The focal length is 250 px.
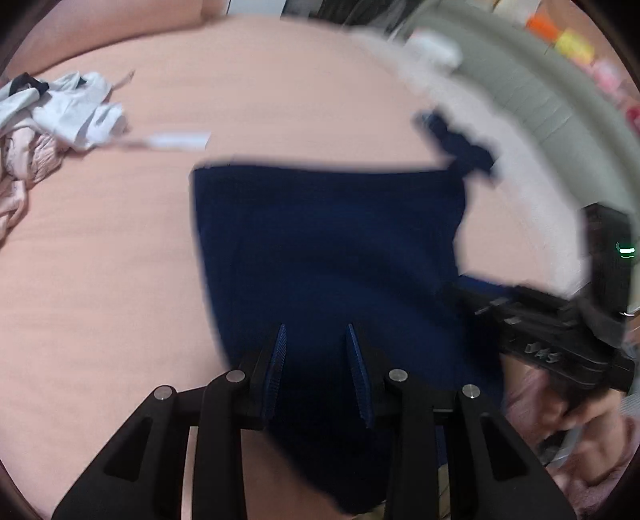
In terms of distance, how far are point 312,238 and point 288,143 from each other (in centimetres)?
13.0

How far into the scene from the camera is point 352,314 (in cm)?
15.6

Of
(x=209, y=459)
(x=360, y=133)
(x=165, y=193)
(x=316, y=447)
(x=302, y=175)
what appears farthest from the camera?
(x=360, y=133)

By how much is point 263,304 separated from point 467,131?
2.218 ft

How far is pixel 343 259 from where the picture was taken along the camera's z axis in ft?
0.565

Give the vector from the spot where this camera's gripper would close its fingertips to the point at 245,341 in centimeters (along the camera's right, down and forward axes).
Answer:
(-3.8, 0.7, 0.0)

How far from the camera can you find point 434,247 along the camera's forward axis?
0.214m

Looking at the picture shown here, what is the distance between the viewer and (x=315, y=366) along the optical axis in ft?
0.442

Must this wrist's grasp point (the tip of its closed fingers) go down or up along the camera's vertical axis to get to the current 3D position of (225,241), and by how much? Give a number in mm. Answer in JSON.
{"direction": "up", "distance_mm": 51}

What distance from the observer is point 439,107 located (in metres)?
0.529

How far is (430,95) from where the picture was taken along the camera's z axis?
0.548 metres

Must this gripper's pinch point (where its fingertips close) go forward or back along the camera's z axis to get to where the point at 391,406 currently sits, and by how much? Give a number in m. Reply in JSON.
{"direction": "back", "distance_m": 0.063}

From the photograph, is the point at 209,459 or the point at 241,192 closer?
the point at 209,459

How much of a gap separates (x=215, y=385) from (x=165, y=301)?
0.082 metres

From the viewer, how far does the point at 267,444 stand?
110mm

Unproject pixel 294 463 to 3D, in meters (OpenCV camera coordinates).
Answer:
(-0.011, 0.113, 0.107)

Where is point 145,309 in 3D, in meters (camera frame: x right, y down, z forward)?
(-0.101, 0.026, 0.121)

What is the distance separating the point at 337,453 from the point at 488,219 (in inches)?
16.01

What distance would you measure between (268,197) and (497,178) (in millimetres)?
537

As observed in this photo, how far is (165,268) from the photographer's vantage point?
0.449 feet

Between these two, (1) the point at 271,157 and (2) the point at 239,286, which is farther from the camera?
(1) the point at 271,157

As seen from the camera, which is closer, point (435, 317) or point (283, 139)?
point (435, 317)

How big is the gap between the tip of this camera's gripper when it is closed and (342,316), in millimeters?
29

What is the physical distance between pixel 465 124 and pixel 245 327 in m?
0.739

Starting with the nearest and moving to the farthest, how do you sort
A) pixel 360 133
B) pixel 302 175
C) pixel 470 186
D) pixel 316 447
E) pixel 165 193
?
1. pixel 316 447
2. pixel 165 193
3. pixel 302 175
4. pixel 360 133
5. pixel 470 186

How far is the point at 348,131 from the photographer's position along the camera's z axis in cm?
29.2

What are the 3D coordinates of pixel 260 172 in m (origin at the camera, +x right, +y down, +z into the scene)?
(-0.042, -0.074, 0.181)
